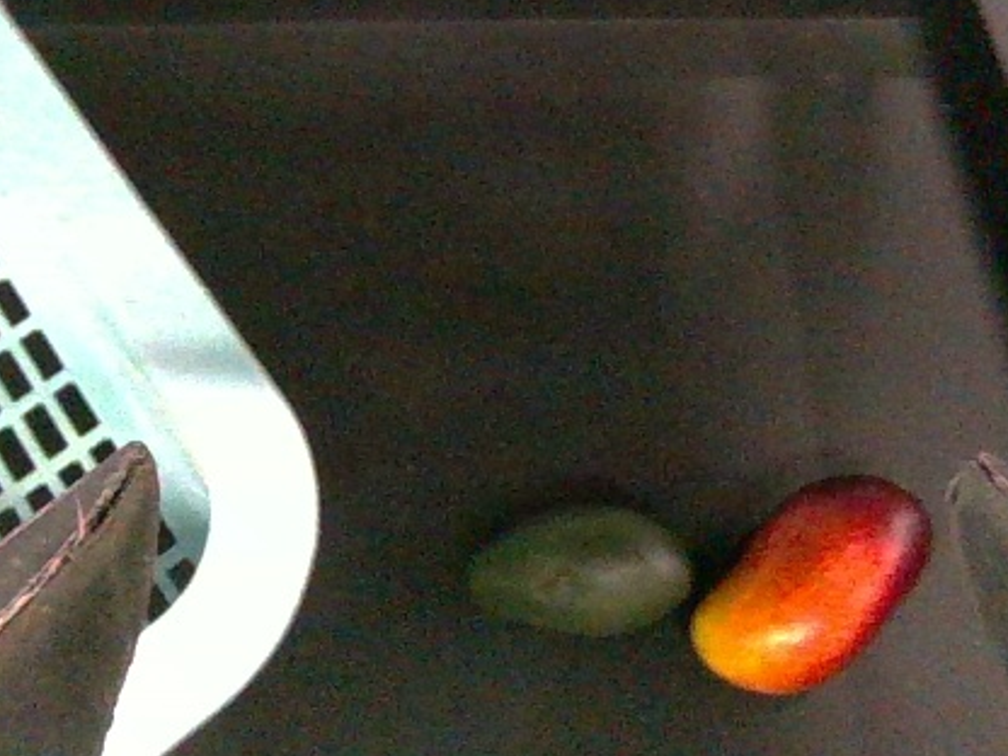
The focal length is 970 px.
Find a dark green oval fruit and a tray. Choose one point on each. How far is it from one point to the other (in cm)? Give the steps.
Dark green oval fruit: at (580, 570), depth ~ 42.1 cm
Tray: at (686, 219), depth ~ 58.4 cm
Gap across the image ~ 18.1 cm
Depth gap = 58.4 - 42.1 = 16.3 cm
Total distance = sqrt(gap across the image**2 + depth gap**2) = sqrt(18.1**2 + 16.3**2) = 24.4 cm
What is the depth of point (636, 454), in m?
0.491
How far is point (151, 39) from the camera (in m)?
0.689
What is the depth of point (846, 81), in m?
0.643
